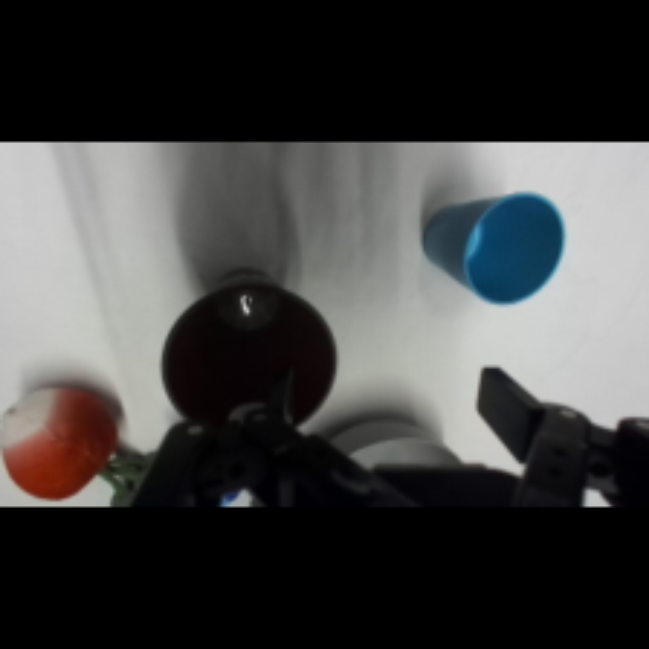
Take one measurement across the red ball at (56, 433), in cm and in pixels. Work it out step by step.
Physical span ≈ 8.0 cm
Opposite edges: (21, 398), (97, 474)
Span in the image = √((97 − 21)² + (474 − 398)²) = 107 px
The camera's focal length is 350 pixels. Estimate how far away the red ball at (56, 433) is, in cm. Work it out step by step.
Distance = focal length × physical span / span in the image = 350 × 8.0 / 107 = 26.2 cm
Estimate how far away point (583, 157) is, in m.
0.326
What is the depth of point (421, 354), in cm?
36.2
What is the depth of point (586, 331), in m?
0.395
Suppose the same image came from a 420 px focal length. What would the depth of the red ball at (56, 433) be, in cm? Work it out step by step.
Distance = focal length × physical span / span in the image = 420 × 8.0 / 107 = 31.4 cm
